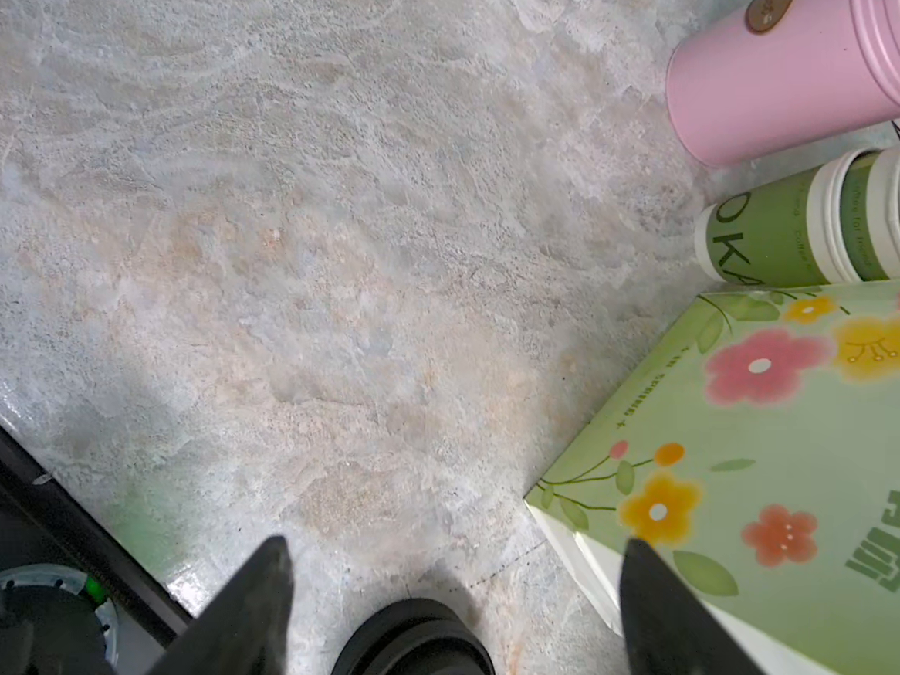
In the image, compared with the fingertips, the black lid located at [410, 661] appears lower.
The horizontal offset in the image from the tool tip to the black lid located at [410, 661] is 2.3 centimeters left.
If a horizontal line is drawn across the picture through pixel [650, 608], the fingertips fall above it.
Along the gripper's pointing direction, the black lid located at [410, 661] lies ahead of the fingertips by 8.9 centimeters.
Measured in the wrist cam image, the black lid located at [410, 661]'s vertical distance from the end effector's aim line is 20.4 centimeters down.
